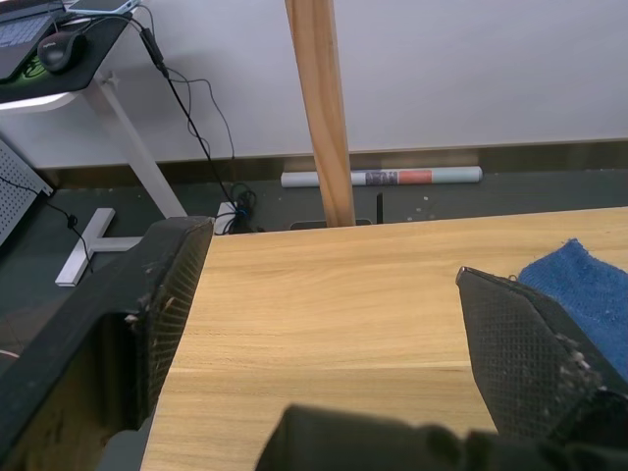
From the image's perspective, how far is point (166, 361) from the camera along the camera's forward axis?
2.75 inches

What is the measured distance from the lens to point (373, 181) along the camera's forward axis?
3.754 ft

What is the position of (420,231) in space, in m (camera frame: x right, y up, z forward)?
(0.084, 0.004, 0.302)

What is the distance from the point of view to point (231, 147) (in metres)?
1.094

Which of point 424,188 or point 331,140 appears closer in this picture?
point 331,140

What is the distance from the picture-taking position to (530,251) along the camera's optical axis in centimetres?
26.0

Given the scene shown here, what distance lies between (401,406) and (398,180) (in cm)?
96.1

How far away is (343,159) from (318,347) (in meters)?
0.142

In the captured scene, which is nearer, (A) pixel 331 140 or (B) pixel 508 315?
(B) pixel 508 315

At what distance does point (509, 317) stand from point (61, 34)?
0.667 m

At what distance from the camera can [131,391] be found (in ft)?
0.219

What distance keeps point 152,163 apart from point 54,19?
0.297 m

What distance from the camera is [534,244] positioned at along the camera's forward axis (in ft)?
0.859

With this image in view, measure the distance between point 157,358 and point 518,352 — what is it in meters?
0.068

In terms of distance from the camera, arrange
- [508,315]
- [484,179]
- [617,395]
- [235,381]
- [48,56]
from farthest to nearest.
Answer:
[484,179]
[48,56]
[235,381]
[508,315]
[617,395]

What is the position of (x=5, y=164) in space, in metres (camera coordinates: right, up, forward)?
(-1.069, 0.249, 1.319)

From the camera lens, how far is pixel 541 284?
0.759 ft

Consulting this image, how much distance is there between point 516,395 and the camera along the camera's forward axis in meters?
0.073

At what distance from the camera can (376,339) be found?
0.265 meters

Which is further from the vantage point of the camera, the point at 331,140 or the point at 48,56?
the point at 48,56

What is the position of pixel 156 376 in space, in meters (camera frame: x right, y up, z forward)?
(-0.028, -0.025, 0.067)

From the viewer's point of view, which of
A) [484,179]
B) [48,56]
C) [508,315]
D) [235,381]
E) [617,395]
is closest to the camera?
[617,395]

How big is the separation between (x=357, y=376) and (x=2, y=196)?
60.94 inches
